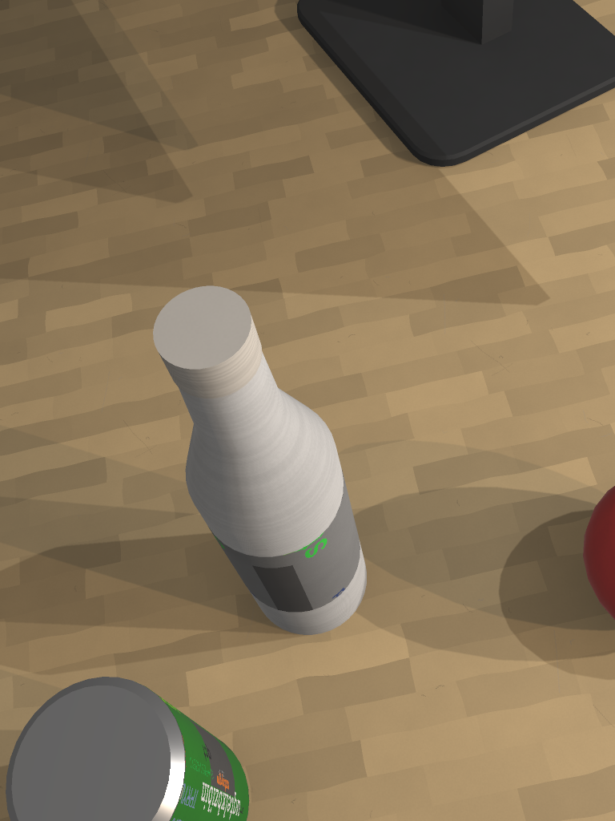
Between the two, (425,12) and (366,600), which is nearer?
(366,600)

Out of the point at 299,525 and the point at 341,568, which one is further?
the point at 341,568

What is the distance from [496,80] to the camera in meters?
0.605

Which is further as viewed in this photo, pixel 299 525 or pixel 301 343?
pixel 301 343

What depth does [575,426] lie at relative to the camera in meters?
0.480

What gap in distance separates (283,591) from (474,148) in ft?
1.120

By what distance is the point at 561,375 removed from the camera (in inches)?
19.56

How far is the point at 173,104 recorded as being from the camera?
655 mm

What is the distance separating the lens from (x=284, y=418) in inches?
11.96

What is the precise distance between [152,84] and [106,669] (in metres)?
0.441

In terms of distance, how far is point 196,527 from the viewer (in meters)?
0.483

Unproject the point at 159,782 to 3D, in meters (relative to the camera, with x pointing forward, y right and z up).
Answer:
(0.303, -0.051, -0.129)

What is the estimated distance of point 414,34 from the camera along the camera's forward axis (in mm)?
641

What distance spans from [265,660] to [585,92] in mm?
425

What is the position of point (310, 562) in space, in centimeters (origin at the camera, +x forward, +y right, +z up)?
(36.1, 0.1, -6.3)

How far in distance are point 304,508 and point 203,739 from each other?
0.353 ft

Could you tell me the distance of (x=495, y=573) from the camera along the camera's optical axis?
44.6 cm
